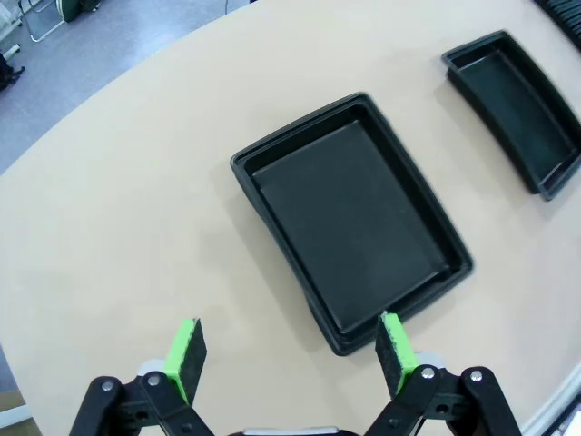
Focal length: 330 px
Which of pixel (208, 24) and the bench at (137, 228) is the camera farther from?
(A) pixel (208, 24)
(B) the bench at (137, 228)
(A)
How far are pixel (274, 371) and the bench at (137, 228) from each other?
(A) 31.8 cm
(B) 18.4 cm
(B)
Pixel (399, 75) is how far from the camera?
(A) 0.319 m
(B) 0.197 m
(A)
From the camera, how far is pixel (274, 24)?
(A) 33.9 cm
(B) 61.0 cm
(A)
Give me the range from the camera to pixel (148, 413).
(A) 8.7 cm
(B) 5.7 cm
(A)
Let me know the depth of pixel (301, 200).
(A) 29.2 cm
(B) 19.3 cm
(A)
